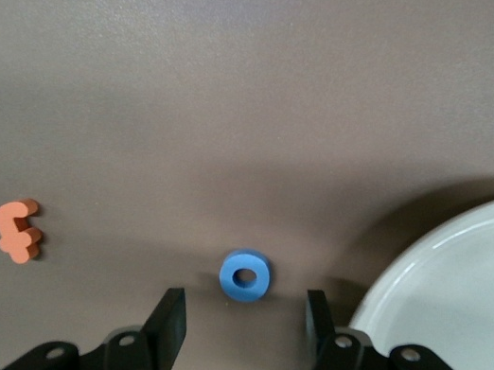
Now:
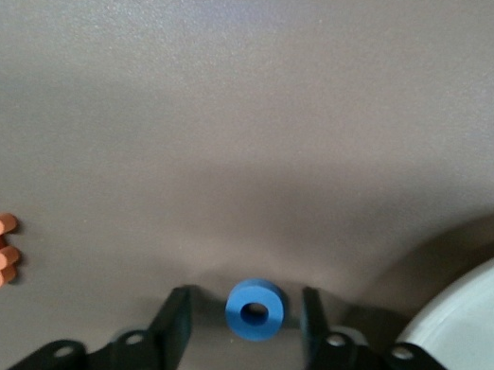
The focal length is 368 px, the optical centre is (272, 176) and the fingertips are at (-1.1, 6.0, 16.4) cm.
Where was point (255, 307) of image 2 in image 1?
[245, 272]
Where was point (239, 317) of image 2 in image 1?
[232, 281]
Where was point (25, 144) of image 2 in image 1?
[42, 138]
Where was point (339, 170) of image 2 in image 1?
[313, 153]
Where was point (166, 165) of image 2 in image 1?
[164, 152]
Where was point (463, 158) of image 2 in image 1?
[419, 138]
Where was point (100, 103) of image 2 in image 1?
[106, 101]
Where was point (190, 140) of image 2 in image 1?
[184, 130]
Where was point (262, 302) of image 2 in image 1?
[251, 268]
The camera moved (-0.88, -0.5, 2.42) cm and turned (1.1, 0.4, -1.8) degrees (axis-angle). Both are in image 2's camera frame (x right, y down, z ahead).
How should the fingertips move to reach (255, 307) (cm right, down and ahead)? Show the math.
In image 1: (245, 272)
Lens distortion: small
Without the rotation = (245, 272) rotated by (-1.1, -0.4, 1.8) degrees = (239, 279)
Parallax in y = 279 - 307 = -28 px
Pixels from centre = 279 - 176 = 103 px
Depth = (focal length · move down - pixels from centre · move ahead) / parallax = (368 · (-0.5) - 103 · 2.42) / (-28) = (-184 - 249.26) / (-28) = -433.26 / (-28) = 15.5 cm
Right of the camera = (x - centre x) · depth / focal length = (255 - 272) · 15.5 / 368 = -0.7 cm
Down from the camera = (y - centre y) · depth / focal length = (307 - 176) · 15.5 / 368 = 5.5 cm
From the fingertips = (right, down, depth) - fingertips = (-0.7, 5.5, 15.5) - (-1.1, 6.0, 16.4) = (0.4, -0.5, -0.9) cm
Would the fingertips close on that exact spot? yes
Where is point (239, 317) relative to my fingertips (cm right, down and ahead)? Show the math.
In image 1: (232, 281)
Lens distortion: small
Without the rotation = (232, 281) rotated by (-1.1, -0.4, 1.8) degrees = (226, 287)
Parallax in y = 287 - 317 = -30 px
Pixels from centre = 287 - 176 = 111 px
Depth = (focal length · move down - pixels from centre · move ahead) / parallax = (368 · (-0.5) - 111 · 2.42) / (-30) = (-184 - 268.62) / (-30) = -452.62 / (-30) = 15.1 cm
Right of the camera = (x - centre x) · depth / focal length = (239 - 272) · 15.1 / 368 = -1.4 cm
Down from the camera = (y - centre y) · depth / focal length = (317 - 176) · 15.1 / 368 = 5.8 cm
From the fingertips = (right, down, depth) - fingertips = (-1.4, 5.8, 15.1) - (-1.1, 6.0, 16.4) = (-0.3, -0.2, -1.3) cm
Would the fingertips close on that exact spot? yes
